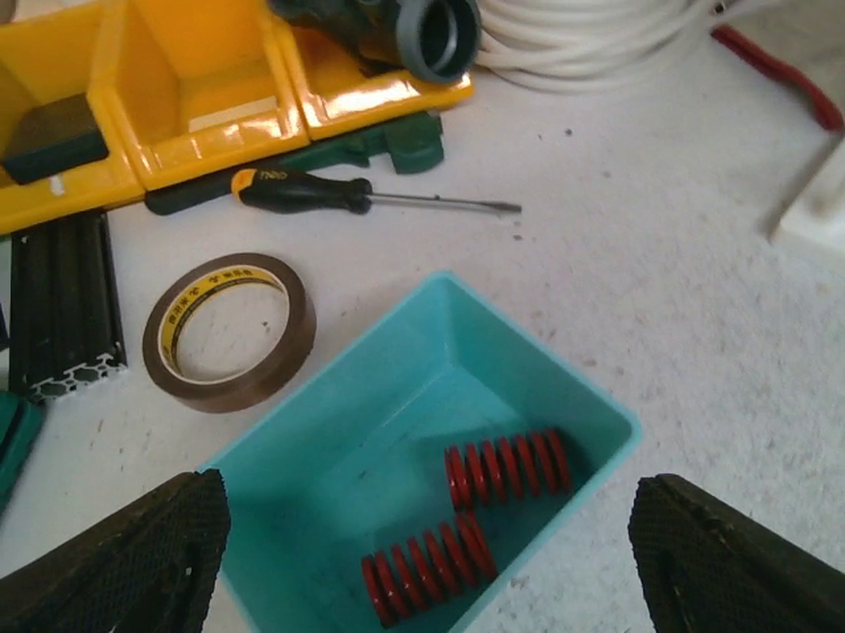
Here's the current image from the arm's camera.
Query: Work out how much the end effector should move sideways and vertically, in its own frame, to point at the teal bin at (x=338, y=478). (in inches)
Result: Shift 1.9 inches left and 4.3 inches down.
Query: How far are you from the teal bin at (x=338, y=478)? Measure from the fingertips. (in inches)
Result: I estimate 6.8 inches.
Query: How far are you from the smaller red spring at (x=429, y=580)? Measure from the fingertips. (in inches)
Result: I estimate 4.9 inches.
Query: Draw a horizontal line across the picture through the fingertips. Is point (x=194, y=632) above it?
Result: No.
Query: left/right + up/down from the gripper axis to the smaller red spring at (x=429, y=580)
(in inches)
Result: You'd move 0.1 inches left and 4.2 inches down.
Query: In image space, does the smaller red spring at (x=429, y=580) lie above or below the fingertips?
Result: The smaller red spring at (x=429, y=580) appears below the fingertips in the shot.
